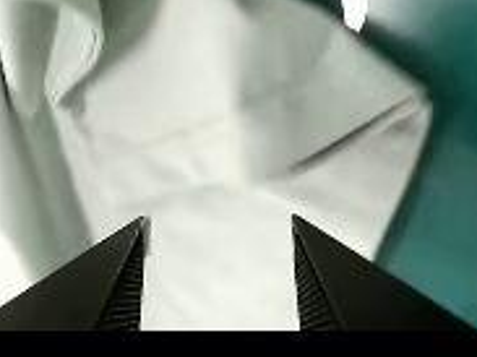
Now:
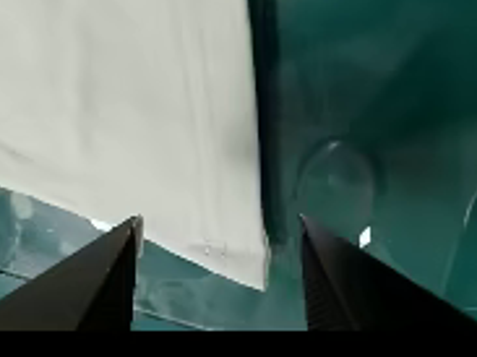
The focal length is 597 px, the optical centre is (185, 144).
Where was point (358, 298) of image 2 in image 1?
on the gripper
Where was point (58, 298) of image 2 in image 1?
on the gripper
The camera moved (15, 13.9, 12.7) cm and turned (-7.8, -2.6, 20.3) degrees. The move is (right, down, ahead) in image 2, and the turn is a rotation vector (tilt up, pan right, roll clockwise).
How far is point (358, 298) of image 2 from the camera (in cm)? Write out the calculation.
Match in image 1: it moves with the camera, so can't triangulate
Depth by eye ≈ 11.6 cm
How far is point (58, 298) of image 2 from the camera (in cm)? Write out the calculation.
Match in image 1: it moves with the camera, so can't triangulate
Depth by eye ≈ 11.6 cm
